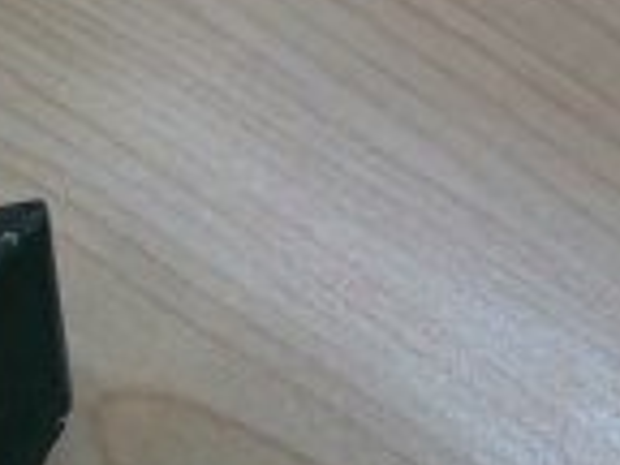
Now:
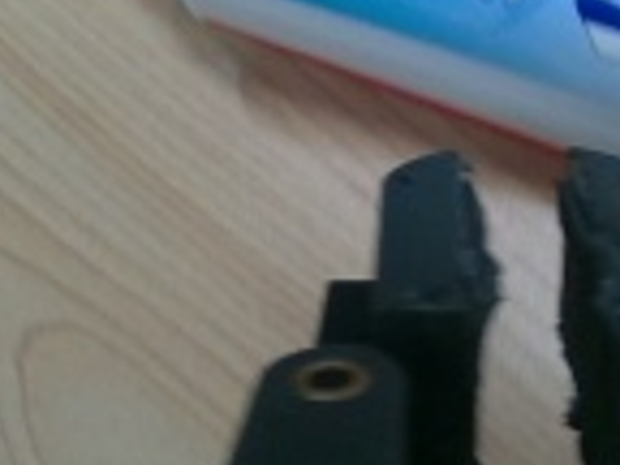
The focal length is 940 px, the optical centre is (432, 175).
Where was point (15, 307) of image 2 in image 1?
out of view
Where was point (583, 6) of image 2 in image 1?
out of view
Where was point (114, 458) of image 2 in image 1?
out of view
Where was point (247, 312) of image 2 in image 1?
out of view
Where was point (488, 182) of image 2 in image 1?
out of view
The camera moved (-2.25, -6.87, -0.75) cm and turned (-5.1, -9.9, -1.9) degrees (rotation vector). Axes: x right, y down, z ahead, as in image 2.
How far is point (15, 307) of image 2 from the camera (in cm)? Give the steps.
In image 1: out of view, so can't triangulate
Estimated depth ≈ 16.5 cm
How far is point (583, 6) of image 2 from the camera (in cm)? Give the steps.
In image 1: out of view, so can't triangulate
Estimated depth ≈ 13.5 cm
